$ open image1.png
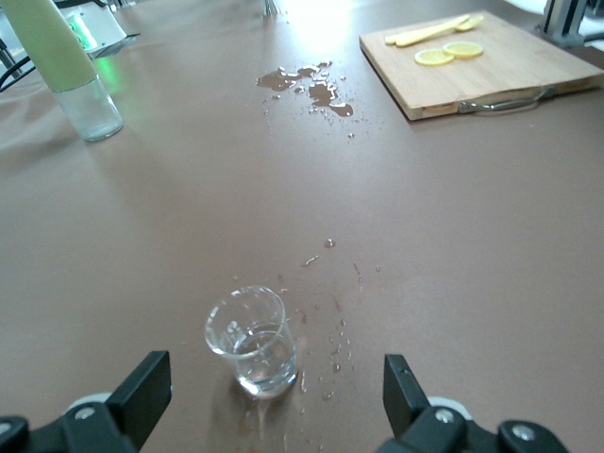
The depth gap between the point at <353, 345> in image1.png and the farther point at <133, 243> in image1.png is 12cm.
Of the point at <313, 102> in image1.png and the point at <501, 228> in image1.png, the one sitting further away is the point at <313, 102> in image1.png.
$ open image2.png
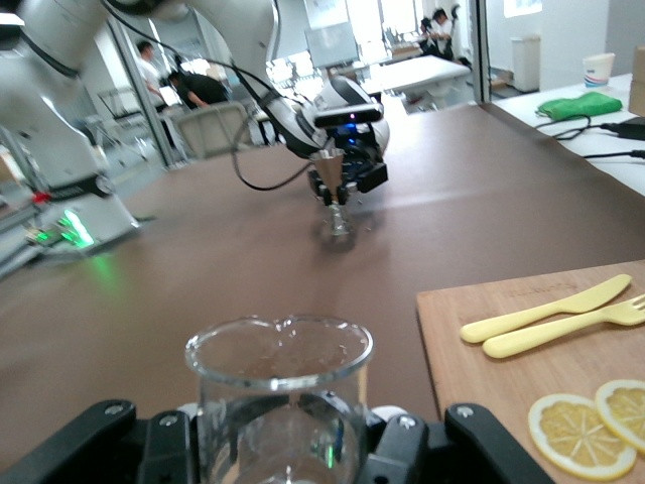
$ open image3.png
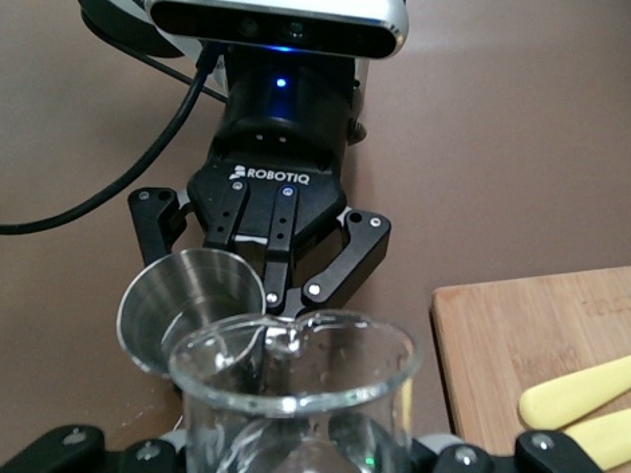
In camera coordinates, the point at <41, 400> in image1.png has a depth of 26cm.
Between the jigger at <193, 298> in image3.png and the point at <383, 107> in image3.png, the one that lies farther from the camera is the point at <383, 107> in image3.png.
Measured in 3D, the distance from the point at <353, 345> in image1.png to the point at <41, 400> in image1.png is 23cm.
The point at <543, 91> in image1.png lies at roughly 44cm from the camera.
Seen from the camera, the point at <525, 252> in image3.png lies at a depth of 34cm.
